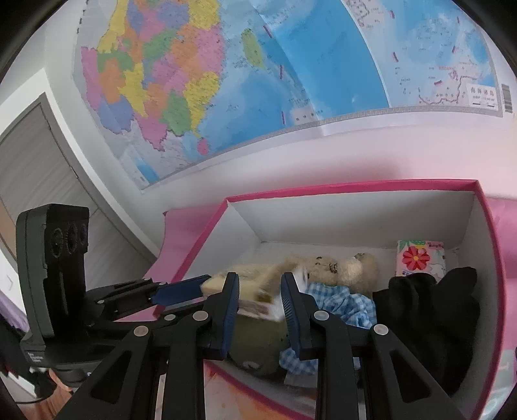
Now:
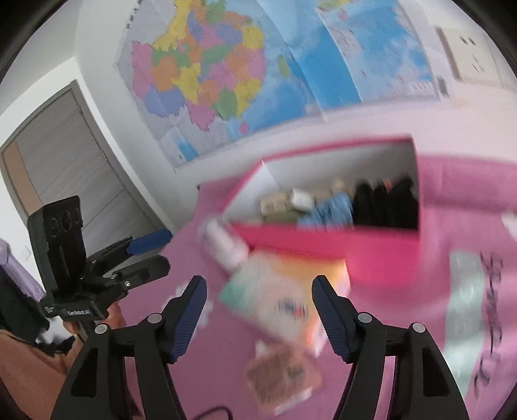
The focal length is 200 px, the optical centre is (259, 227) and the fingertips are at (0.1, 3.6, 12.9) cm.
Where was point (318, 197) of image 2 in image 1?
[313, 275]
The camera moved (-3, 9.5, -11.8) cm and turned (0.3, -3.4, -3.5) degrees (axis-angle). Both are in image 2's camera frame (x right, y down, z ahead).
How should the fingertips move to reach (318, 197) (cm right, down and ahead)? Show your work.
Match in image 1: (313, 275)
Lens distortion: small
Without the rotation = (313, 275) rotated by (-0.3, 3.4, 3.5) degrees = (323, 281)
Parallax in y = 281 - 197 = 84 px
Pixels from centre = 281 - 227 = 54 px
Depth = (focal length × move down - pixels from centre × move ahead) / parallax = (200 × 9.5 - 54 × (-11.8)) / 84 = (1900 - (-637.2)) / 84 = 2537.2 / 84 = 30.2 cm
Right of the camera ≈ 9.2 cm
Down from the camera ≈ -4.7 cm
Offset = (right, down, depth) - fingertips = (9.2, -4.7, 30.2) - (0.1, 3.6, 12.9) = (9.1, -8.3, 17.3) cm
Between the fingers? no
